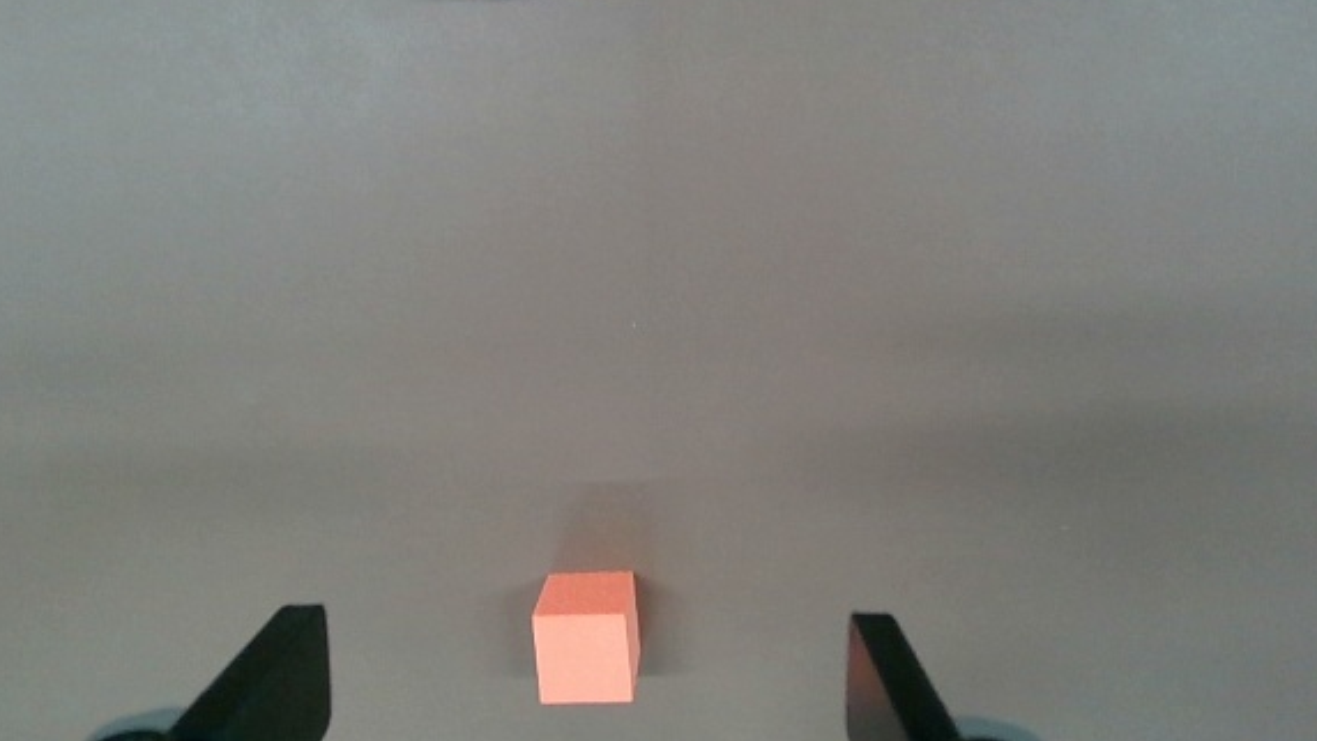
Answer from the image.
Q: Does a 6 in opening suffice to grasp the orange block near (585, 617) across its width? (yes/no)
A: Yes.
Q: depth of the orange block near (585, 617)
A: The camera is 569 mm from the orange block near (585, 617).
